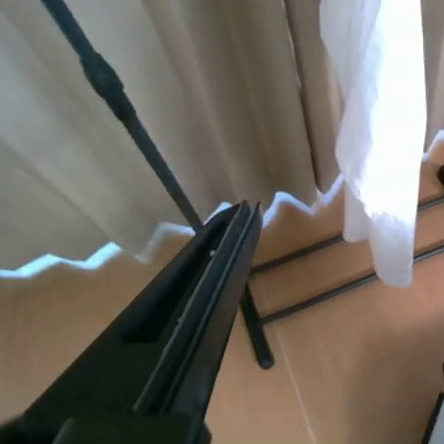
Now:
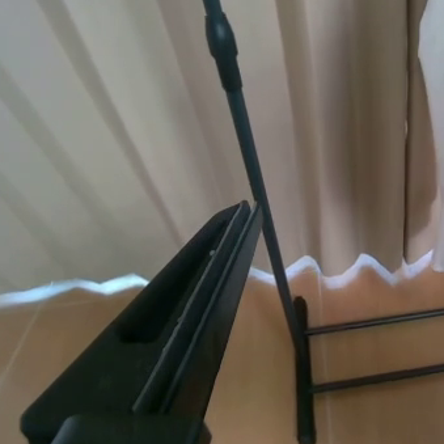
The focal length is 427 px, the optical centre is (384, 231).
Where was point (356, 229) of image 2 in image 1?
[266, 172]
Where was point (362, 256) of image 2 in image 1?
[277, 194]
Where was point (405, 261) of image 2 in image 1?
[319, 190]
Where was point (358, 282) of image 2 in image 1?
[279, 218]
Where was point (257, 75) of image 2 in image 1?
[129, 53]
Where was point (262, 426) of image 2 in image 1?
[225, 362]
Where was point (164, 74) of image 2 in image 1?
[20, 67]
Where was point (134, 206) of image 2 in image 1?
[28, 198]
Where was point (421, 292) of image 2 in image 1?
[336, 215]
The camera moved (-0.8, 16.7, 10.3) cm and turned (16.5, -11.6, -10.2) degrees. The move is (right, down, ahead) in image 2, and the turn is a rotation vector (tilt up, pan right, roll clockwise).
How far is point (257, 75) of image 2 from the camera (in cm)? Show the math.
In image 1: (129, 53)
Lens distortion: small
With the camera's turn undone = (129, 53) rotated by (-16.5, 11.6, 10.2) degrees = (269, 165)
Shift in y = 165 - 75 = 90 px
Pixels from centre = 165 - 231 = -66 px
Depth = (focal length * move down - pixels from centre * move ahead) / shift = (427 * 16.7 - (-66) * 10.3) / 90 = (7130.9 - (-679.8)) / 90 = 7810.7 / 90 = 86.8 cm
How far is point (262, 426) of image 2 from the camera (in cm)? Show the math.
In image 1: (225, 362)
Lens distortion: small
With the camera's turn undone = (225, 362) rotated by (-16.5, 11.6, 10.2) degrees = (271, 473)
Shift in y = 473 - 426 = 47 px
Pixels from centre = 473 - 231 = 242 px
Depth = (focal length * move down - pixels from centre * move ahead) / shift = (427 * 16.7 - 242 * 10.3) / 47 = (7130.9 - 2492.6) / 47 = 4638.3 / 47 = 98.7 cm
